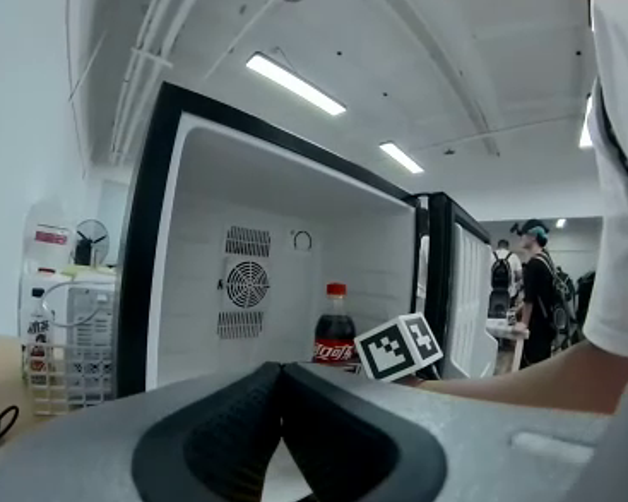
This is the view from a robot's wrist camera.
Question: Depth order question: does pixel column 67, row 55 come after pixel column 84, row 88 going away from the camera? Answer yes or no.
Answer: no

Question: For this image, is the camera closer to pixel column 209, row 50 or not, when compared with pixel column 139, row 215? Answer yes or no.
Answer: no

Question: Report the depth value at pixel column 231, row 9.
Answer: 1.97 m

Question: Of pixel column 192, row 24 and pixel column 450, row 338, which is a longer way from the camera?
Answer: pixel column 192, row 24

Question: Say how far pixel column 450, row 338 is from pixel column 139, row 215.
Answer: 0.46 m

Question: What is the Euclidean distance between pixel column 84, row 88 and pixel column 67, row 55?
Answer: 0.93 m

